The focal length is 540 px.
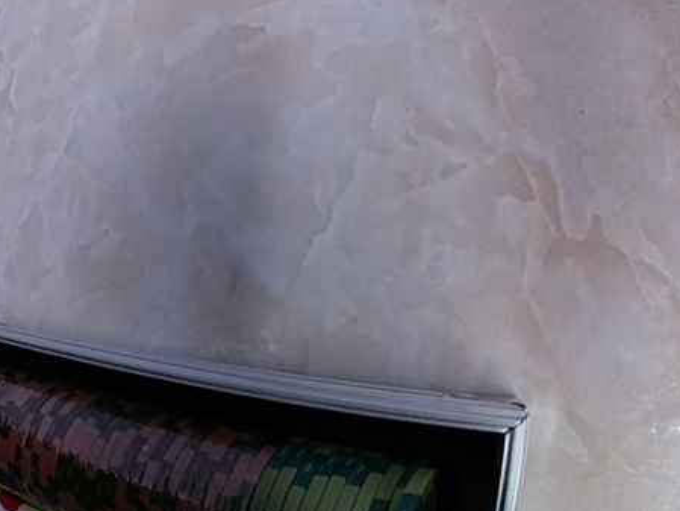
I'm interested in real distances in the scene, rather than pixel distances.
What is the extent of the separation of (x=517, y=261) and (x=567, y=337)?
2.3 cm

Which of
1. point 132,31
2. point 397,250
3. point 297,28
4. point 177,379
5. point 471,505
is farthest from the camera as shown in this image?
point 132,31

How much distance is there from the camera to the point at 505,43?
5.65 inches

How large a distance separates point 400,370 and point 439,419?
0.037m

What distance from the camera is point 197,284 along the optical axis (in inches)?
6.29

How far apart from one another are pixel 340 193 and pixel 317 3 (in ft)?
0.224

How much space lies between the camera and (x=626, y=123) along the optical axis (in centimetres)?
12.9

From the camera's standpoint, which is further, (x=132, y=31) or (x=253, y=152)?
(x=132, y=31)

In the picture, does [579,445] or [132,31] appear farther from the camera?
[132,31]

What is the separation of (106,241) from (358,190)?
9.0 cm

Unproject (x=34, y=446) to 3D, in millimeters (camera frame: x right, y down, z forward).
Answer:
(-79, 49, 116)

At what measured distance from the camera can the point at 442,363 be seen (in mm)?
134

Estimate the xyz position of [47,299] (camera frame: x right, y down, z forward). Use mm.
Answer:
(-109, 16, 179)

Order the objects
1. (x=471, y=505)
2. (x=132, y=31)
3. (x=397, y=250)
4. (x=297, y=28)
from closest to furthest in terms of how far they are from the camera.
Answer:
(x=471, y=505), (x=397, y=250), (x=297, y=28), (x=132, y=31)

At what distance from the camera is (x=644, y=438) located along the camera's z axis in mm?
114

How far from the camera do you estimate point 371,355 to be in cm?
14.0

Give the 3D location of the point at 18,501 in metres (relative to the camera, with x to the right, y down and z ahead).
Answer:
(-0.103, 0.079, 0.138)

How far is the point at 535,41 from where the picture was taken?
0.141 meters

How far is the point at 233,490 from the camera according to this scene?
0.101 metres

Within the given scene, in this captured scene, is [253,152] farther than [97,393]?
Yes

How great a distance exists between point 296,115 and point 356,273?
0.053 m

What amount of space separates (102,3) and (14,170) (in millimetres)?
82

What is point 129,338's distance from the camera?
0.164m
